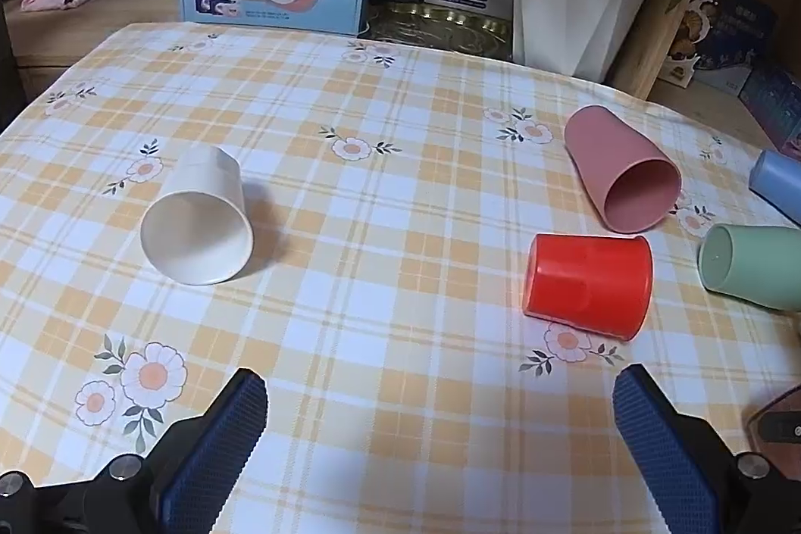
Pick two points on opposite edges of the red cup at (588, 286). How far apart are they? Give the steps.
Physical size ≈ 5.5 cm
Edges: (582, 329), (596, 236)
Size in pixels = √((596 - 582)² + (329 - 236)²) = 94 px
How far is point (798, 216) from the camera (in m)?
0.425
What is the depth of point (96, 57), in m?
0.412
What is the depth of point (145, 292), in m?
0.237
